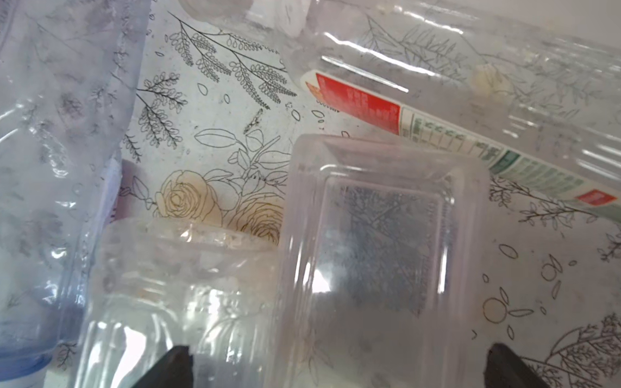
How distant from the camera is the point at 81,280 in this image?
162 millimetres

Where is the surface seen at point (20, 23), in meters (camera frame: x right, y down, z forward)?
(-0.112, -0.062, 0.146)

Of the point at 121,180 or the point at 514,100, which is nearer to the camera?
the point at 514,100

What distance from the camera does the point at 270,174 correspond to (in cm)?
16.9

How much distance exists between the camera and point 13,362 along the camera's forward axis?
14.7 centimetres

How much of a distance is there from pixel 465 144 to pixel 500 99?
1.6 centimetres

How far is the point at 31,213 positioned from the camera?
14.9 cm

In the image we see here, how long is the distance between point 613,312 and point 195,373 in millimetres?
155

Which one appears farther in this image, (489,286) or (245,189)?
(245,189)

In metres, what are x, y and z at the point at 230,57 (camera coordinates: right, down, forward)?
(-0.039, -0.063, 0.177)

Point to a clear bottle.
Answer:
[376,237]

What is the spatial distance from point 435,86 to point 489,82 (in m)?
0.01

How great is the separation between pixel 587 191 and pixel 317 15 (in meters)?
0.10

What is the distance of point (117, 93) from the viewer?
0.17 metres

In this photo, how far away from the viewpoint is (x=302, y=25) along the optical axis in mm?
114

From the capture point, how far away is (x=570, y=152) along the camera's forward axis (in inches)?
3.76

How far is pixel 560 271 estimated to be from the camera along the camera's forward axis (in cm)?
14.2

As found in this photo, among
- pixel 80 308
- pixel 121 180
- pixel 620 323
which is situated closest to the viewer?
pixel 620 323
